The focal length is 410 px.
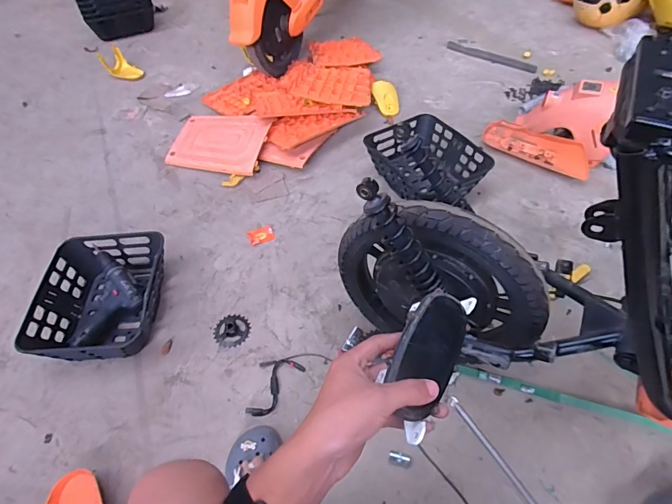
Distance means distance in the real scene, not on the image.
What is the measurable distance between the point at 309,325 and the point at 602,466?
2.151 feet

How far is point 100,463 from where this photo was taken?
0.794 m

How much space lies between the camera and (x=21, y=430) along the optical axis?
0.832 metres

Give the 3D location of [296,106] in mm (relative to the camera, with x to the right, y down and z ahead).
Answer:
(-145, -538, 1530)

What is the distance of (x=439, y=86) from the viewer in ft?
5.869

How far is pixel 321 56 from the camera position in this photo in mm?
1841

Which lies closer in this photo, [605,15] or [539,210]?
[539,210]

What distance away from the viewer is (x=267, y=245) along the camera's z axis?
3.892 ft

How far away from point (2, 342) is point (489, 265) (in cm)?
110.0

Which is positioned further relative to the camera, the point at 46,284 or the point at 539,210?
the point at 539,210

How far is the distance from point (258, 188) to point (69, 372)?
737mm

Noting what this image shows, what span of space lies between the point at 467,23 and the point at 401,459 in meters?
2.187

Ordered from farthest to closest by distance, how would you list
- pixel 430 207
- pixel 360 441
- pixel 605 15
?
pixel 605 15 > pixel 430 207 > pixel 360 441

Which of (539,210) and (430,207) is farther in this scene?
(539,210)

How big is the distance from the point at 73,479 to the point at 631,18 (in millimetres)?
2784

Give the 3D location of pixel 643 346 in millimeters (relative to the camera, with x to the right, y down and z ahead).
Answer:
(373, 115, 504)

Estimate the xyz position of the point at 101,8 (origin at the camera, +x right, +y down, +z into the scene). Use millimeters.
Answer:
(-1189, -1237, 2088)

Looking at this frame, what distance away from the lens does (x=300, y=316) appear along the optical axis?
1024 mm

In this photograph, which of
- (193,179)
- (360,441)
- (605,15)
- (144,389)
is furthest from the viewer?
(605,15)

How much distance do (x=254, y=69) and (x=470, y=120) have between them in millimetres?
990

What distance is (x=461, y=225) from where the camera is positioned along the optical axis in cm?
64.3

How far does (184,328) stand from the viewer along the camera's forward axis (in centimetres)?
99.2

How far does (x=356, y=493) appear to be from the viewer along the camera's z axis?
2.466 ft
